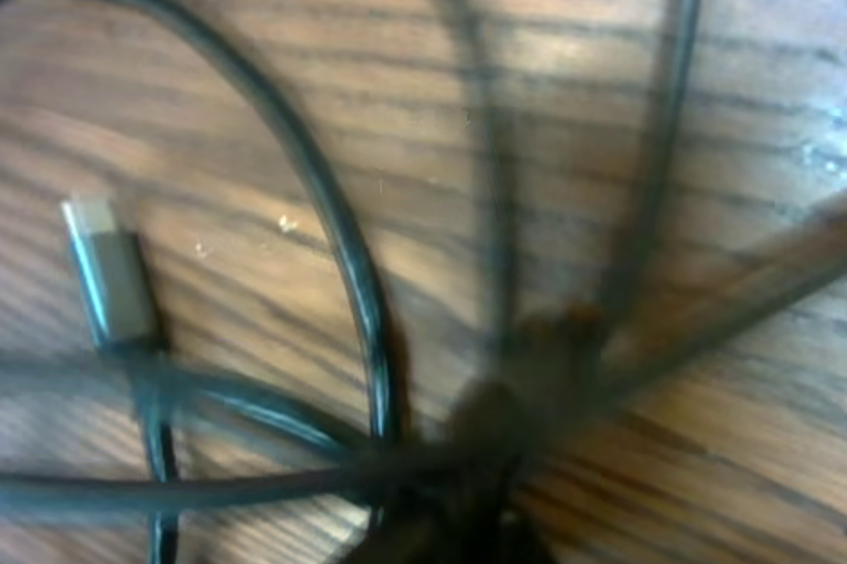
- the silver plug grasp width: 12 mm.
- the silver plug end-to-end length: 30 mm.
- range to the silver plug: 113 mm.
